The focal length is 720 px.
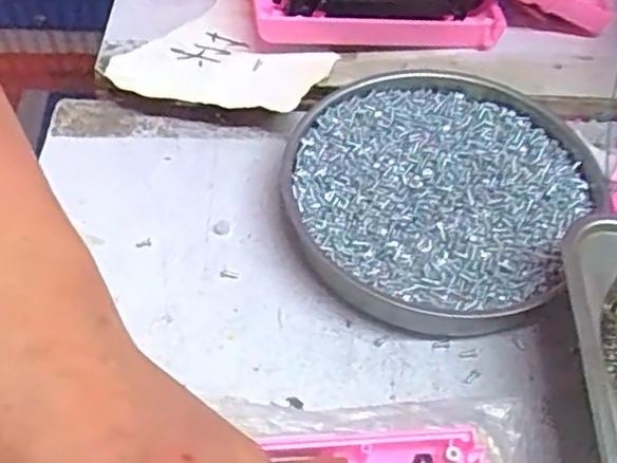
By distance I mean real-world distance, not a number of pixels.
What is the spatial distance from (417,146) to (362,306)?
0.088 meters

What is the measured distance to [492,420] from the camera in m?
0.238

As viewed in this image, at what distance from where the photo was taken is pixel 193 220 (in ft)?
1.059

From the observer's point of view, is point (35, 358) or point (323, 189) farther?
point (323, 189)

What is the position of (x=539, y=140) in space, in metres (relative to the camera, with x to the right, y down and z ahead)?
(0.107, -0.043, 0.339)

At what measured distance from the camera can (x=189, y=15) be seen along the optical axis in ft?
1.270

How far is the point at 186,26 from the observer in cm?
38.0

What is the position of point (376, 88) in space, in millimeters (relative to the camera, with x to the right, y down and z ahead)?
(33, -69, 351)

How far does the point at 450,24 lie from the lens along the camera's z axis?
37.1 cm

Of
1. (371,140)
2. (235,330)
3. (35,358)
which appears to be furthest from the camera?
(371,140)

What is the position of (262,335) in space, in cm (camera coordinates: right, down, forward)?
(-1.9, 4.2, 29.1)

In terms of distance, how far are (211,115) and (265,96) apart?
0.033 m

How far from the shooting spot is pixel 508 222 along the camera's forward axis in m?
0.315

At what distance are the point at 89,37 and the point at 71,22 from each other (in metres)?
0.038

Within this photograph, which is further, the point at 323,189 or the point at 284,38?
the point at 284,38

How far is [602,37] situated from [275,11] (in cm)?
18.1

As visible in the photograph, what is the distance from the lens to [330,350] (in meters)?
0.289

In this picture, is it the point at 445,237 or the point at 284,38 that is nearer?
the point at 445,237

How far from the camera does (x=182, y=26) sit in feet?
1.245

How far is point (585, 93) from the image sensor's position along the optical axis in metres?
0.368

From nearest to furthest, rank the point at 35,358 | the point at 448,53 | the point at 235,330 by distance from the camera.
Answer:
the point at 35,358
the point at 235,330
the point at 448,53

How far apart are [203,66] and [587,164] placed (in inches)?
7.46

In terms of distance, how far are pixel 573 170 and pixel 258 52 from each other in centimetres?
16.3
